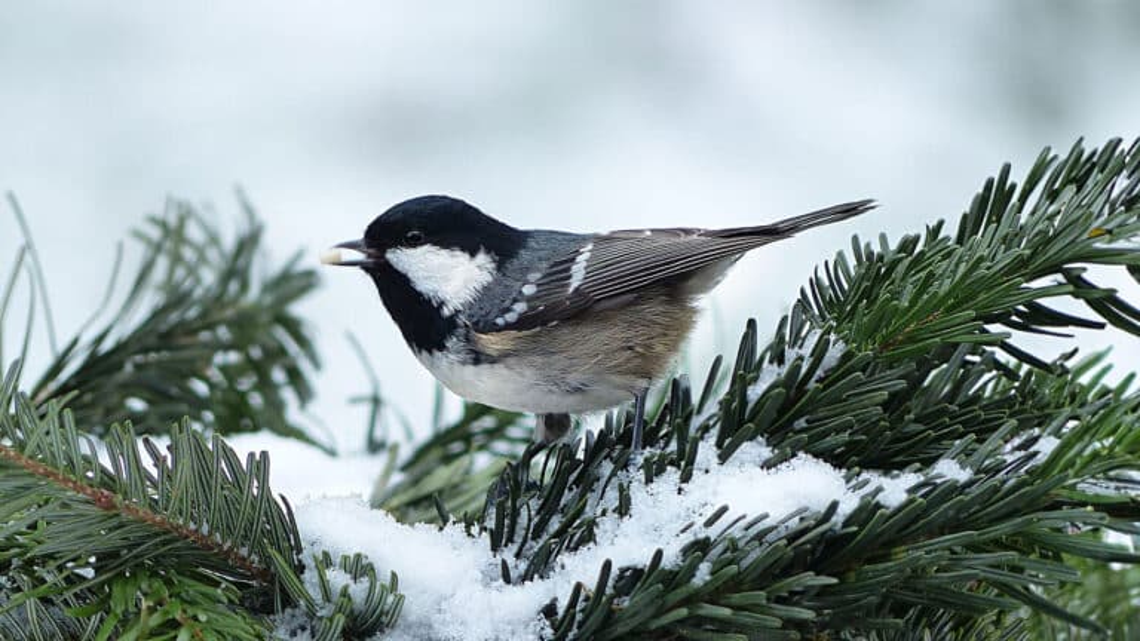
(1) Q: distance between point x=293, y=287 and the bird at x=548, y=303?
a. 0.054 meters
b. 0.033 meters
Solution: a
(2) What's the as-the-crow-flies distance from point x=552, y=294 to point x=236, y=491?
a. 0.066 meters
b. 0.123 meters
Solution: b
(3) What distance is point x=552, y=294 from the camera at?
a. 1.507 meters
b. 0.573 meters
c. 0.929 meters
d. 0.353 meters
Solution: d
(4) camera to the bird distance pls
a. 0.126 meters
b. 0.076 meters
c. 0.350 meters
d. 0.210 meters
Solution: c
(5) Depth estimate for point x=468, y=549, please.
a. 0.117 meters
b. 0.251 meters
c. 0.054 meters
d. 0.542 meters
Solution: b
